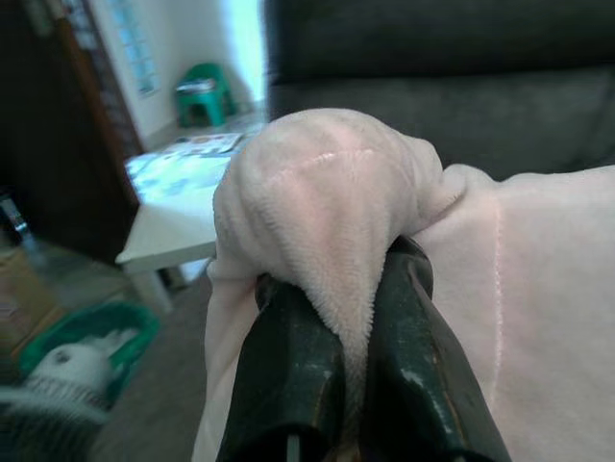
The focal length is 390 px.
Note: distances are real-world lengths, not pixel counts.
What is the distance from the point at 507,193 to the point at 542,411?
61 mm

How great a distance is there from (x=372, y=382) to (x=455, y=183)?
0.246 feet

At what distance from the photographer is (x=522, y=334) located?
3.95 inches

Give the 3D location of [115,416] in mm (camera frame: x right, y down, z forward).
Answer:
(-186, 181, 368)

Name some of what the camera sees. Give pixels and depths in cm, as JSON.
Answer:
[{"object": "pink plush", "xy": [327, 212], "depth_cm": 6.4}]

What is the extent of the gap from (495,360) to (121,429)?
0.365 metres

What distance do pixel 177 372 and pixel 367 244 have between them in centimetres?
38.0

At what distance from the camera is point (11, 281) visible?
2.912ft

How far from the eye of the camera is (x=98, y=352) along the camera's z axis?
0.661m

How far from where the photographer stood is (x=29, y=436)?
0.515 m

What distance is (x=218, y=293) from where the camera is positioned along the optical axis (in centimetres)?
11.8

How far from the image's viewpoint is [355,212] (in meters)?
0.065

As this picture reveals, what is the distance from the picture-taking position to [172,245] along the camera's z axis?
966 millimetres

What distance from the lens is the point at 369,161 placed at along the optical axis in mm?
71

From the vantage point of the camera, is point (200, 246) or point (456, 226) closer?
point (456, 226)

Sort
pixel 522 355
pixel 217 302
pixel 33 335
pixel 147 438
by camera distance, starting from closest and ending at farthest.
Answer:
pixel 522 355 < pixel 217 302 < pixel 147 438 < pixel 33 335

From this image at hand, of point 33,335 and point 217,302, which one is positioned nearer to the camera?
point 217,302

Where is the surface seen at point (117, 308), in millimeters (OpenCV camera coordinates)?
(-468, 197, 936)
